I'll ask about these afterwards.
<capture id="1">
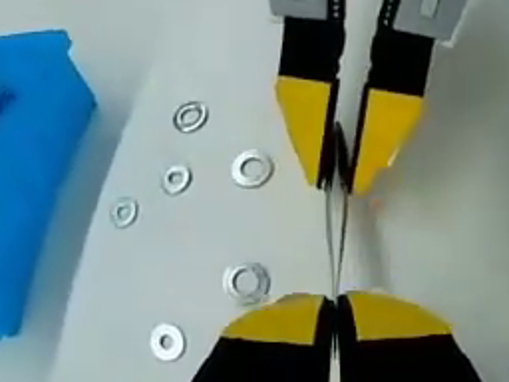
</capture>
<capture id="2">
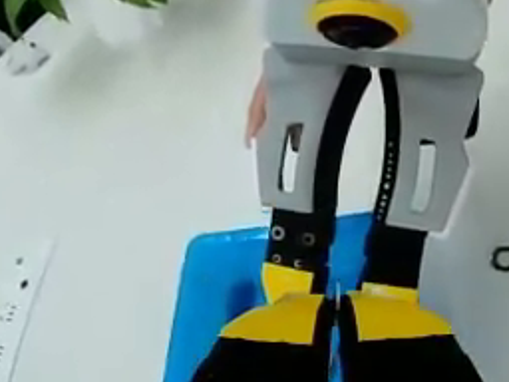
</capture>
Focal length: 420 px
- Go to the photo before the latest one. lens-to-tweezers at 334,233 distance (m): 0.18
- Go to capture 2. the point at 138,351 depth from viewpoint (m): 0.27
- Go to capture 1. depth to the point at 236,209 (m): 0.19
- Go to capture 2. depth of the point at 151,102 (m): 0.49
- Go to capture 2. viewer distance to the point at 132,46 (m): 0.64
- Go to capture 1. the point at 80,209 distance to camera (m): 0.21
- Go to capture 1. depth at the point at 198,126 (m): 0.22
